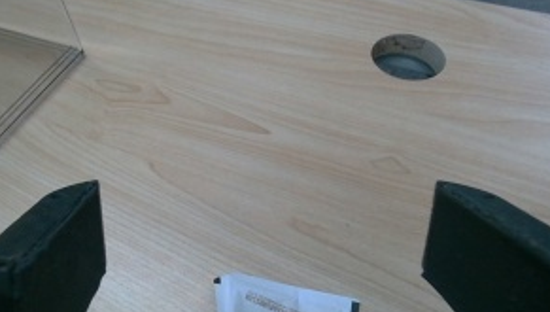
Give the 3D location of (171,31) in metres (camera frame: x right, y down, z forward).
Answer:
(-0.081, -0.097, 0.317)

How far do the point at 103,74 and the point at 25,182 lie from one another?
97mm

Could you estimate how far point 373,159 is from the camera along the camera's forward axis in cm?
24.5

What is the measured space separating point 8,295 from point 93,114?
0.747 ft

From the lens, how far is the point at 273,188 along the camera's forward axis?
0.759ft

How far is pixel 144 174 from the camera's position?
235 mm

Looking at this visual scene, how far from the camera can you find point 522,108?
0.271 metres

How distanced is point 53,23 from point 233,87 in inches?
5.52

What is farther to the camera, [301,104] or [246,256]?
[301,104]

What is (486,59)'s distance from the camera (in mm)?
299

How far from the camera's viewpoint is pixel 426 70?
0.312 metres

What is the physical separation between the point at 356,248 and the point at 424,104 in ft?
0.371

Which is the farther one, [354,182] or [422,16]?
[422,16]

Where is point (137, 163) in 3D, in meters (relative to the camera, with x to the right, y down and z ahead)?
(-0.083, 0.005, 0.240)

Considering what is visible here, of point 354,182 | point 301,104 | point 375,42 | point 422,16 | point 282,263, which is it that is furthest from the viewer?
point 422,16

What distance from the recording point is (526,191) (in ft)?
0.767

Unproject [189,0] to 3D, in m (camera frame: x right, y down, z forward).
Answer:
(-0.071, -0.129, 0.342)

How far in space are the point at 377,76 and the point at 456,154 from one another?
2.92 inches

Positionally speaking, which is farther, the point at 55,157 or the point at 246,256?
the point at 55,157

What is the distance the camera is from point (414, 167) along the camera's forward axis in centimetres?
24.2

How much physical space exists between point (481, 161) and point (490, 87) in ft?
0.208

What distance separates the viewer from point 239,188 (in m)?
0.231

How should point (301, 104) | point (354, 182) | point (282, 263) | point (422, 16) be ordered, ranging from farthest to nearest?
1. point (422, 16)
2. point (301, 104)
3. point (354, 182)
4. point (282, 263)
